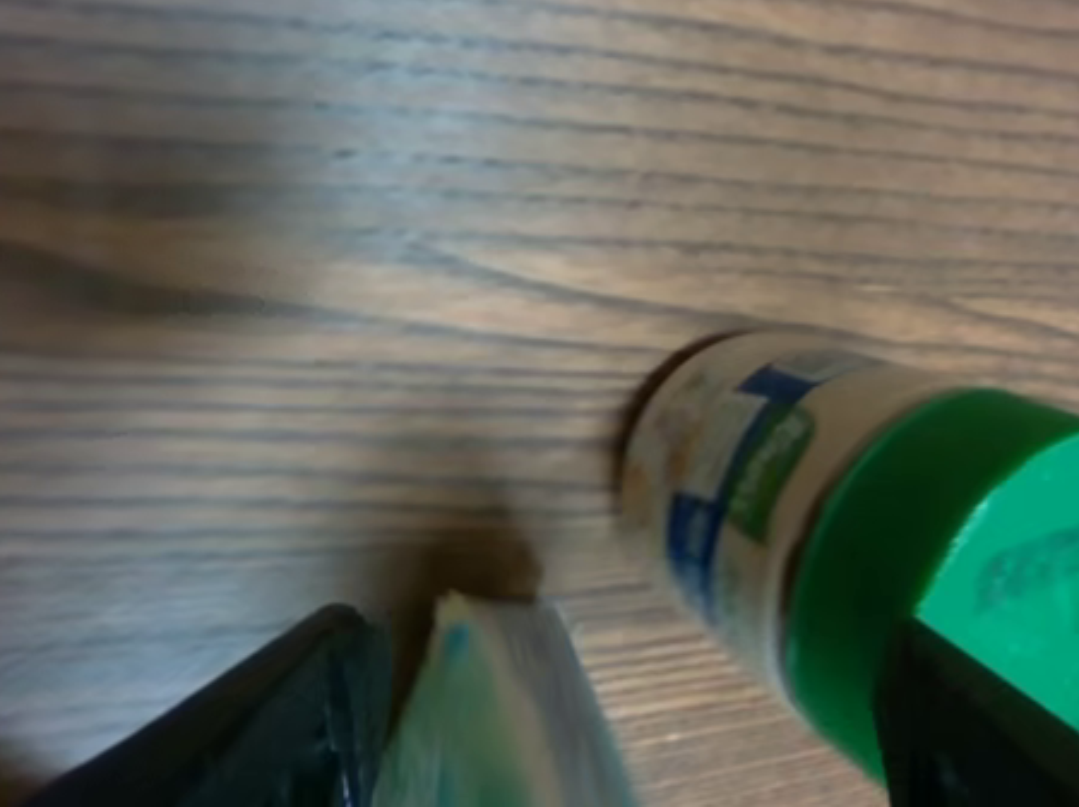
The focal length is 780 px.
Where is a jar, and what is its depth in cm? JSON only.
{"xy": [859, 493], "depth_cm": 11.3}
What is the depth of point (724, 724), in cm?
20.5
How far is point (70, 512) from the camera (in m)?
0.129
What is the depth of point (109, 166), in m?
0.121
